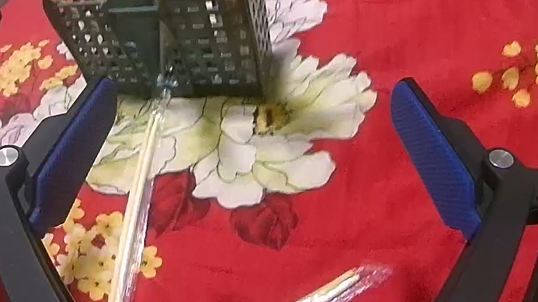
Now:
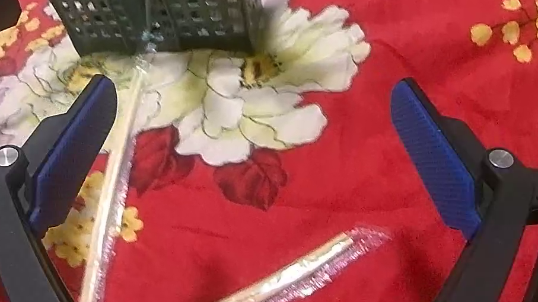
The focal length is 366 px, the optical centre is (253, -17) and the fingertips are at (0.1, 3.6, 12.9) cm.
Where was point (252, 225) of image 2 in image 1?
[266, 263]
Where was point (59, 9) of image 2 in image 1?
[75, 53]
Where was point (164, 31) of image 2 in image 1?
[178, 77]
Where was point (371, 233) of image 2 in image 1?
[375, 269]
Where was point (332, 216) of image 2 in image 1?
[340, 253]
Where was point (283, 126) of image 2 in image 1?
[294, 171]
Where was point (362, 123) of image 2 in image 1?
[368, 168]
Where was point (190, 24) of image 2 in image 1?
[205, 73]
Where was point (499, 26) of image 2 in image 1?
[499, 73]
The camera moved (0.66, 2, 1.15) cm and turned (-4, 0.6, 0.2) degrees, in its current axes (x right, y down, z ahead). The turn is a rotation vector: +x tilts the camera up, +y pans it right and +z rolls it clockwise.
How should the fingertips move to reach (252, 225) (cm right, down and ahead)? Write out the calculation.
Same point in image 1: (266, 263)
Lens distortion: too large to triangulate
Estimated depth ≈ 16.5 cm
Right of the camera ≈ -0.1 cm
Down from the camera ≈ 13.0 cm
Offset = (right, down, depth) − fingertips = (-0.1, 13.0, 16.5) − (0.1, 3.6, 12.9) = (-0.2, 9.4, 3.6) cm
Between the fingers? no
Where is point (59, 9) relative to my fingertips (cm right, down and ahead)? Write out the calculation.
Same point in image 1: (75, 53)
Lens distortion: too large to triangulate
Estimated depth ≈ 28.4 cm
Right of the camera ≈ -16.8 cm
Down from the camera ≈ 2.2 cm
Offset = (right, down, depth) − fingertips = (-16.8, 2.2, 28.4) − (0.1, 3.6, 12.9) = (-16.9, -1.4, 15.5) cm
Between the fingers? no
